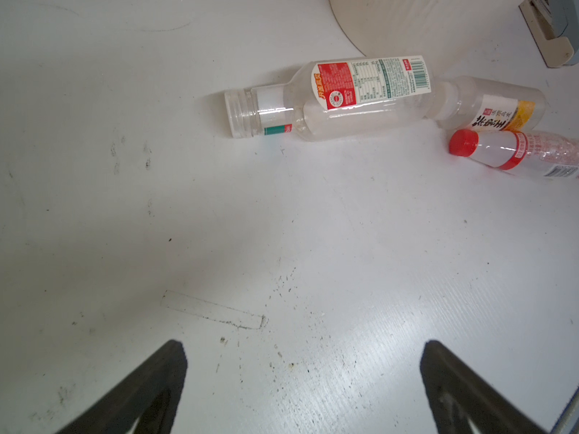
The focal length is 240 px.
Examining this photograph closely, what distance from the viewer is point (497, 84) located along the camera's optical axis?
0.28 m

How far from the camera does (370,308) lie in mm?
237

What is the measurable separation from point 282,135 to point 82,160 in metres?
0.18

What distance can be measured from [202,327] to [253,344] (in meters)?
0.04

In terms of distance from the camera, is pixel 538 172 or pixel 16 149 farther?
pixel 538 172

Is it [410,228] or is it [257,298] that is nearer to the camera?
[257,298]

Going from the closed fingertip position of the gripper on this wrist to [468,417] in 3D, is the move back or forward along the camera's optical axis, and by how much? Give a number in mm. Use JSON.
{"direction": "back", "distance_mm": 29}

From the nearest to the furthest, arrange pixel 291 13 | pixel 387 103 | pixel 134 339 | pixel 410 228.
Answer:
pixel 134 339
pixel 387 103
pixel 410 228
pixel 291 13

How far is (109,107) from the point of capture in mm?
234

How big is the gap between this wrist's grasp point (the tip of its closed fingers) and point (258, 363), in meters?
0.14

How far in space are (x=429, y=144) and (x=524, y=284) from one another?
7.92 inches

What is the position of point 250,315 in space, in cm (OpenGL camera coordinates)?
(-3.3, -8.1, -21.6)

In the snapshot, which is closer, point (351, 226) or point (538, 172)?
point (351, 226)

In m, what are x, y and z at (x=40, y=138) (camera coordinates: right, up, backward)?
(-0.209, 0.062, -0.218)

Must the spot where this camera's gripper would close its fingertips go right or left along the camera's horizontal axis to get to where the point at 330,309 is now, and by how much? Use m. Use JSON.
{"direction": "right", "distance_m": 0.034}

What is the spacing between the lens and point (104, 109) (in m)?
0.23

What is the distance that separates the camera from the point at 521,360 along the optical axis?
257mm

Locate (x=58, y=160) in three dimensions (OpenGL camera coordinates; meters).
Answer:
(-0.193, 0.044, -0.216)

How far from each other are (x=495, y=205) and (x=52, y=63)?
505 mm

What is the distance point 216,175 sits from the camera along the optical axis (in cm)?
23.8

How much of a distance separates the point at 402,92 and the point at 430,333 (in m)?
0.23

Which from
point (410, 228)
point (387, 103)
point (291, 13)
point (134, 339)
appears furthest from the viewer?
point (291, 13)

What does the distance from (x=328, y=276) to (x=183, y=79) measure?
0.24m

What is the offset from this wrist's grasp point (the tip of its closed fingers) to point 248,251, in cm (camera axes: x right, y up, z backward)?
(-4.3, 2.1, -13.4)

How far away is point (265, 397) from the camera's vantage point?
203 mm

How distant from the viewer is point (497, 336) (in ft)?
0.85

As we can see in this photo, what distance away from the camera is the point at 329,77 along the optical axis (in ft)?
0.71
